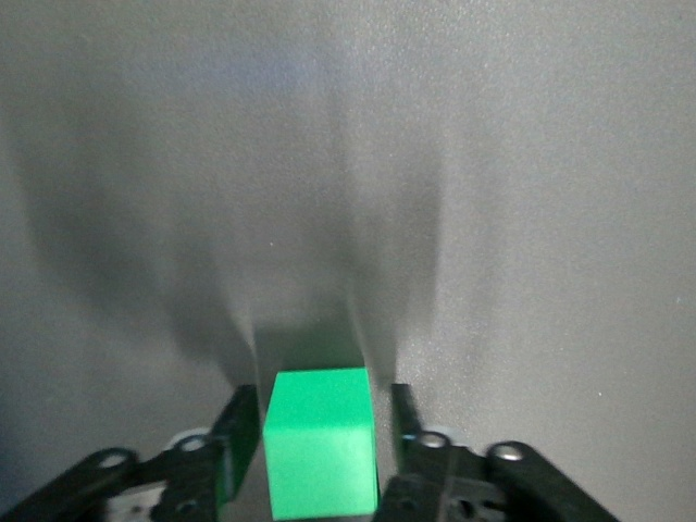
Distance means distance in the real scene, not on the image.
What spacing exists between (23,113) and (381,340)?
0.482 feet

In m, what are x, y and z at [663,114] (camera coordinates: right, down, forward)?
(0.110, -0.053, 0.147)

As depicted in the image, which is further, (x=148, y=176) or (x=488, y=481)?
(x=148, y=176)

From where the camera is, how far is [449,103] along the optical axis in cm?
14.4

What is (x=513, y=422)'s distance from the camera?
17.7 centimetres

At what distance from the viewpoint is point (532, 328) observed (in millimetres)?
167

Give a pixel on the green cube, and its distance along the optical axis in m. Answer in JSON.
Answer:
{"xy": [321, 442], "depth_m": 0.130}

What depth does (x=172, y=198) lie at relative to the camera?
148mm

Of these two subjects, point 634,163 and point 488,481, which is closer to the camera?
point 488,481

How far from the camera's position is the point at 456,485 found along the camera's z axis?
104 mm

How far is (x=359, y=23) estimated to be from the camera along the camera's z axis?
0.446 feet

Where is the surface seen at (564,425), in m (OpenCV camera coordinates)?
(0.091, 0.068, 0.179)

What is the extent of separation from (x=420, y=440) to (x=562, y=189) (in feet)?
0.337

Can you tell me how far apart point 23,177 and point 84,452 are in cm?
11.1

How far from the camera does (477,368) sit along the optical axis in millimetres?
170

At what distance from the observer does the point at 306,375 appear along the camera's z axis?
0.160 metres

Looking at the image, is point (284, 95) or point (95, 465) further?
point (284, 95)

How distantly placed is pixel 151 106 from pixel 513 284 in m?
0.144
